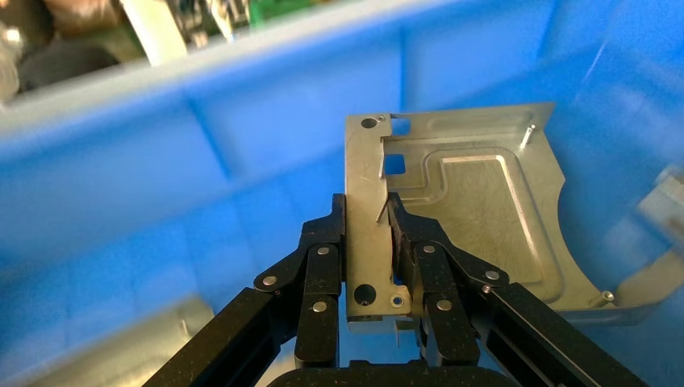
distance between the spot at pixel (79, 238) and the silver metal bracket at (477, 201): 8.7 inches
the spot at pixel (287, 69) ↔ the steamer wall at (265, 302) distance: can't see any steamer wall
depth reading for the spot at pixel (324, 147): 8.8 inches
